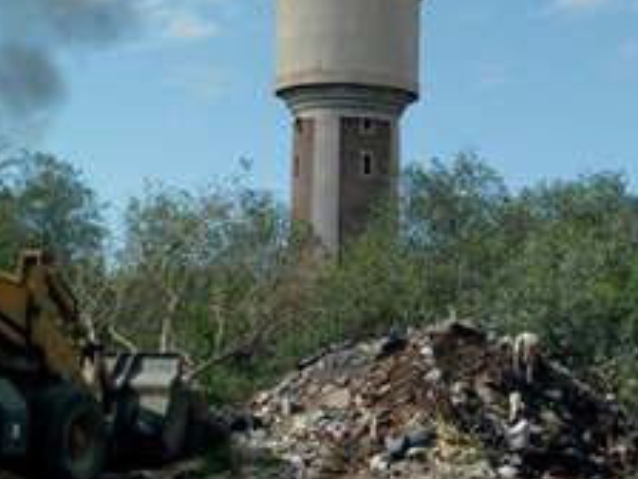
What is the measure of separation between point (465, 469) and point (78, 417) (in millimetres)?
3457

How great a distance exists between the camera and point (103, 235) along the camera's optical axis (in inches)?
1083

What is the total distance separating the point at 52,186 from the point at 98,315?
845 centimetres

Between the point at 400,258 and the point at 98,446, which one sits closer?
the point at 98,446

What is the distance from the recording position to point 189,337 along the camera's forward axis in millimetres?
23326

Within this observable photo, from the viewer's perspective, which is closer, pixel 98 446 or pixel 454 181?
pixel 98 446

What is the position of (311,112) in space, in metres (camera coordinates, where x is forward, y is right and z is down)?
(39.96, -0.16, -3.12)

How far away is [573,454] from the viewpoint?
49.1 ft

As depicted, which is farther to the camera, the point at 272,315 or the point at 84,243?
the point at 84,243

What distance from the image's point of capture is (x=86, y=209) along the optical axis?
101ft

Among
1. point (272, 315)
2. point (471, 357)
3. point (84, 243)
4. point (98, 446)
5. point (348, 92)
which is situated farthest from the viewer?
point (348, 92)

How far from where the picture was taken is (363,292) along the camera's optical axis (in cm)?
2514

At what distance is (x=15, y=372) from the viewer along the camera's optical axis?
12607 millimetres

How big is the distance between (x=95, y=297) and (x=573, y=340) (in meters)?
7.04

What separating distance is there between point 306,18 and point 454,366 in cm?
2525

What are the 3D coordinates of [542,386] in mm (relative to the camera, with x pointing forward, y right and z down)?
(16085, 2245, 1473)

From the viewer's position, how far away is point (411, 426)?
14.8 m

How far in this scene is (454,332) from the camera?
1653 cm

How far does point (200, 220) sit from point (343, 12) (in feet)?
47.8

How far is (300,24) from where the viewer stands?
40230 mm

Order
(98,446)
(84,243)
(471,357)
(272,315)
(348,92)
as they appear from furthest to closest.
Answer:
(348,92) > (84,243) > (272,315) > (471,357) > (98,446)

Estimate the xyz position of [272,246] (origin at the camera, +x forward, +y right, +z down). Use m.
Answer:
(27.04, -0.78, 0.12)

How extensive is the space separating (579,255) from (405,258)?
5146mm
